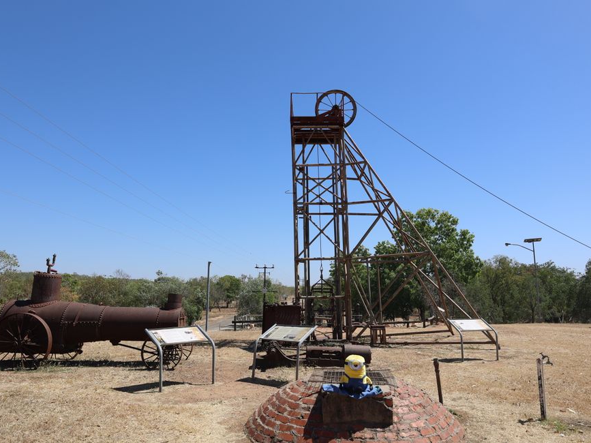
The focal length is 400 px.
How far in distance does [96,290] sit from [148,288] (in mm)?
6076

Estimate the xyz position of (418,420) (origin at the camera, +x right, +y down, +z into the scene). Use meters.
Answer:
(1.87, 3.01, 6.03)

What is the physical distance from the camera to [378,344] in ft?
61.0

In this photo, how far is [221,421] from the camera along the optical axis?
7.75m

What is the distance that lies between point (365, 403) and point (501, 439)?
2782mm

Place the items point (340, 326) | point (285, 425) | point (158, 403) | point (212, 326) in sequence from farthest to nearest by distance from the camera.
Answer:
point (212, 326)
point (340, 326)
point (158, 403)
point (285, 425)

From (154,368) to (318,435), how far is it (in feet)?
31.5

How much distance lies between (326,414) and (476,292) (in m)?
39.2

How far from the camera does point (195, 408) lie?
341 inches

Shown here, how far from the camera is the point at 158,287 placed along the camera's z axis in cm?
5314

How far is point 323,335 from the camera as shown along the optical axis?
19.0 m

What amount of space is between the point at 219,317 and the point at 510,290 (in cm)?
4428

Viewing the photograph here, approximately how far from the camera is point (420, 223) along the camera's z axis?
38.1 meters

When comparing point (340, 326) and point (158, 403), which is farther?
point (340, 326)

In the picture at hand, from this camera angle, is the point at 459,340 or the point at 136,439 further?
the point at 459,340

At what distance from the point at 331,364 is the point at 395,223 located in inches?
325

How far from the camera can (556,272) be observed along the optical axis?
2126 inches

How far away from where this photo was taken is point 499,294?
46.0 meters

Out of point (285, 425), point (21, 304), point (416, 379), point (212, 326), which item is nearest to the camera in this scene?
point (285, 425)

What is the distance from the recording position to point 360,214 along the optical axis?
19.5 m

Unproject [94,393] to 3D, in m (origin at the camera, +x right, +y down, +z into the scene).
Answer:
(-4.87, 4.18, 9.88)

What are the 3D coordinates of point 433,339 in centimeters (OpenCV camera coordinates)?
(717, 612, 2059)

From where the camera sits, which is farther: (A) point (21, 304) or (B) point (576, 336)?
(B) point (576, 336)
